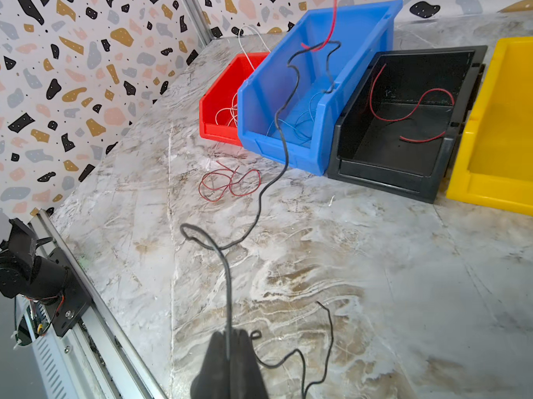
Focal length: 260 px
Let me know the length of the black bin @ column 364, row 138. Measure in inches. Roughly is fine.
7

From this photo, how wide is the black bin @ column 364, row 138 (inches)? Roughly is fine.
5

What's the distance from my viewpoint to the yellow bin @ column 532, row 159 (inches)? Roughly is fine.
11

